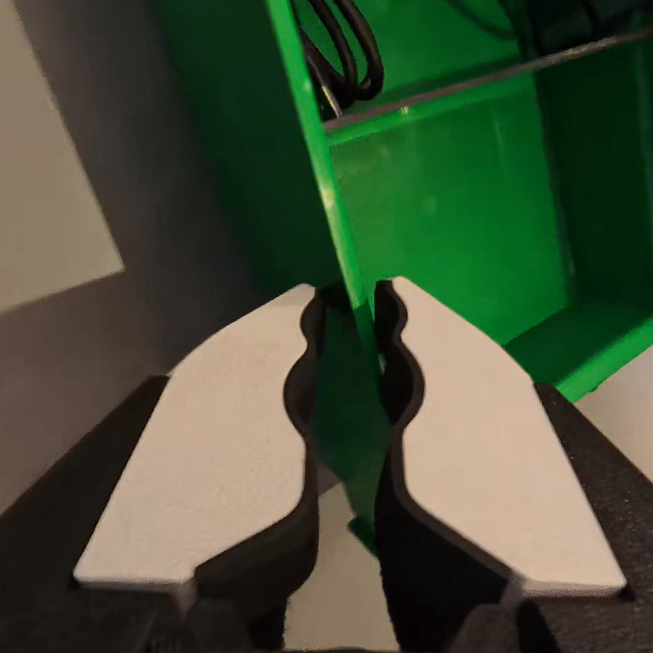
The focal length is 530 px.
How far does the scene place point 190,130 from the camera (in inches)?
7.61

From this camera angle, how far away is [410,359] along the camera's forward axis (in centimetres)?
9.9

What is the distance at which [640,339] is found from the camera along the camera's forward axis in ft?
0.841

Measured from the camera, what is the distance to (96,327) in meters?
0.188

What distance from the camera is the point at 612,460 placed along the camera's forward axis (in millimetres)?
77

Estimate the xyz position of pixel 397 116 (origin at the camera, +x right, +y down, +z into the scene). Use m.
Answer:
(0.031, -0.090, 0.226)

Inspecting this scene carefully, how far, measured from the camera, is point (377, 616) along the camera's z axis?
0.889ft

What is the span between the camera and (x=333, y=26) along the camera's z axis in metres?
0.180

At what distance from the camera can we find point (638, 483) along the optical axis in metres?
0.073

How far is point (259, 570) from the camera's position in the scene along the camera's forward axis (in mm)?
69

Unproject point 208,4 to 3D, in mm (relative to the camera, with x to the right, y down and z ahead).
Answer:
(-28, -78, 131)
